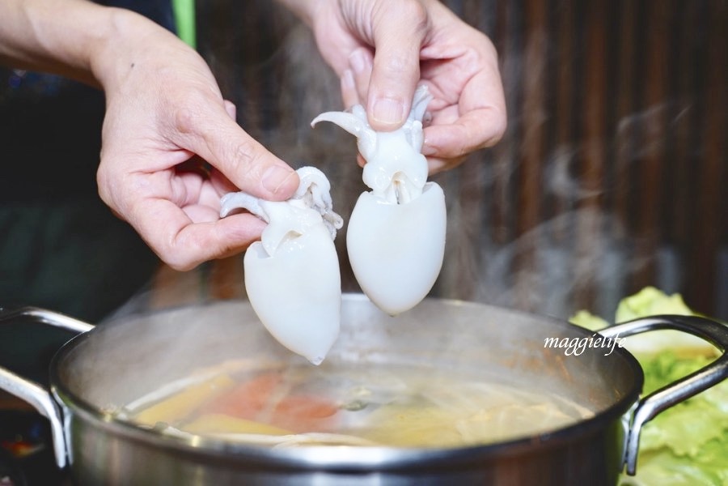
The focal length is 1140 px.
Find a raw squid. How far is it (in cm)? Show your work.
Pixel: (394, 211)
Opposite edges: (402, 311), (418, 87)
Span in the image = √((418 − 402)² + (311 − 87)²) = 225 px
Physical span ≈ 12.0 cm
Distance from the camera = focal length × physical span / span in the image = 1140 × 12.0 / 225 = 60.8 cm
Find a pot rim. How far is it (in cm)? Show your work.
Pixel: (348, 452)
Opposite edges: (65, 407), (635, 403)
Span in the image = √((635 − 65)² + (407 − 403)²) = 570 px
Physical span ≈ 23.6 cm
Distance from the camera = focal length × physical span / span in the image = 1140 × 23.6 / 570 = 47.2 cm
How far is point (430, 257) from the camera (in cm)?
61.2
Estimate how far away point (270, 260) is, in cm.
58.4
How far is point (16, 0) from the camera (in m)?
0.750
